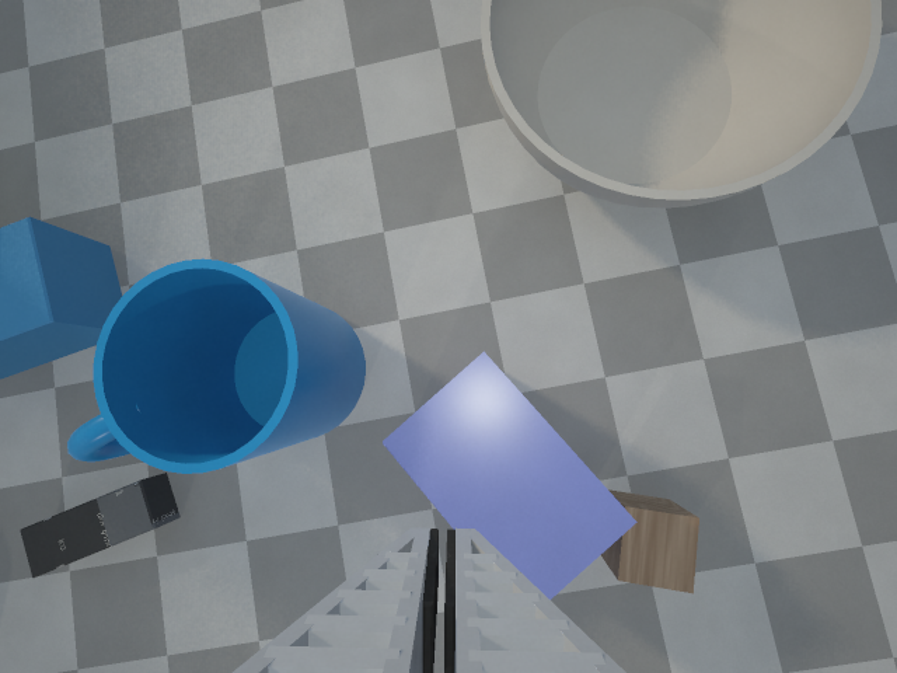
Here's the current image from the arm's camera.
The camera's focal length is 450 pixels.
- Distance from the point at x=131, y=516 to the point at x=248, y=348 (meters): 0.088
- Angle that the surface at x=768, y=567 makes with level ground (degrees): 0
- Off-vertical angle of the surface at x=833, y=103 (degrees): 11
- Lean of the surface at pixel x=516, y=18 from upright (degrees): 29
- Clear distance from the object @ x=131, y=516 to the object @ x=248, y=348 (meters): 0.021
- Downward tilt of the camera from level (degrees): 83
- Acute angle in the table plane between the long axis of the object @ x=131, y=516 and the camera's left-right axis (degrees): 22
